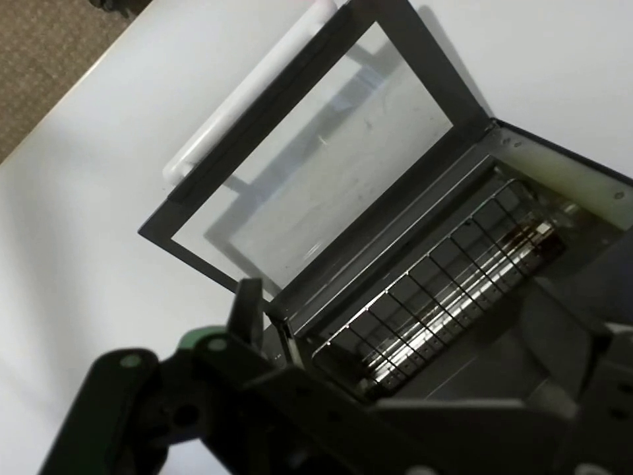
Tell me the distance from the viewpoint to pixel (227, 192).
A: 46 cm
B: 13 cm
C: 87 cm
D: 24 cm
A
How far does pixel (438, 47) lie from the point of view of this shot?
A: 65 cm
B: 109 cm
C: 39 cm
C
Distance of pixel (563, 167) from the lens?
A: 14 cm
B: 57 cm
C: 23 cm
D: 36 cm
D
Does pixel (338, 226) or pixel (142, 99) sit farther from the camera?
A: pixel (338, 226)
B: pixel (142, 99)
A
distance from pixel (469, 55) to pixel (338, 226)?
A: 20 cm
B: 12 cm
A
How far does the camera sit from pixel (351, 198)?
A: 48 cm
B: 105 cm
A
